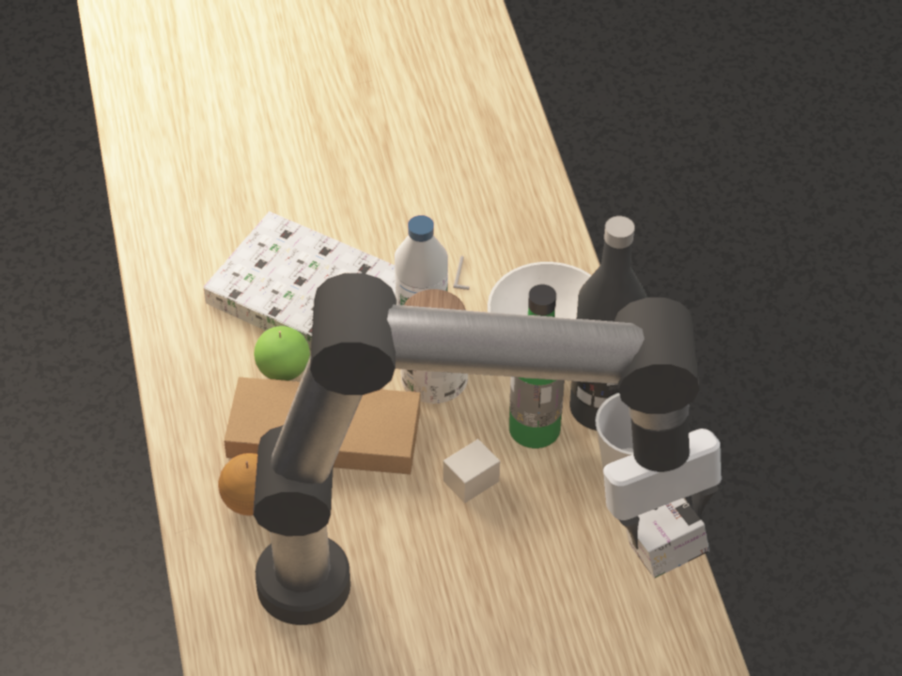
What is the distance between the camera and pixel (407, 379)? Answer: 2.32 meters
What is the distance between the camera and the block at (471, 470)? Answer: 2.23 meters
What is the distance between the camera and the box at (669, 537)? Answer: 2.07 meters
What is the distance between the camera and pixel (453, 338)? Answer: 1.85 meters
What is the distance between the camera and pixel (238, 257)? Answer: 2.44 meters
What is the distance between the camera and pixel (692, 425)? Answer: 3.39 meters
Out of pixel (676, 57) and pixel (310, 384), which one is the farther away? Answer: Pixel (676, 57)
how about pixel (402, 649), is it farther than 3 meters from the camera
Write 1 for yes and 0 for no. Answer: 0
